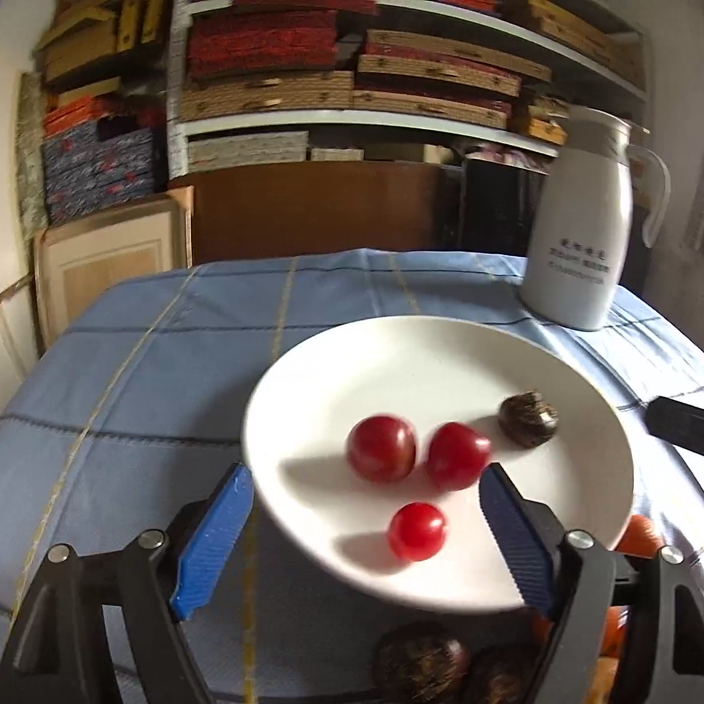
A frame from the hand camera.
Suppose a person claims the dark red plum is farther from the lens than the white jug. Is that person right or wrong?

wrong

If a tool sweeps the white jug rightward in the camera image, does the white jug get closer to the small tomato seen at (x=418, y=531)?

no

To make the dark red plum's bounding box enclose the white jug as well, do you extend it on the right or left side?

right

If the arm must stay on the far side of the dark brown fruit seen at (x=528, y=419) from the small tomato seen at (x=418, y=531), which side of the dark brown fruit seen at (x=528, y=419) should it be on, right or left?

right

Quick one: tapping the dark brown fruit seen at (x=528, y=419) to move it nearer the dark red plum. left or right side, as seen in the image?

right

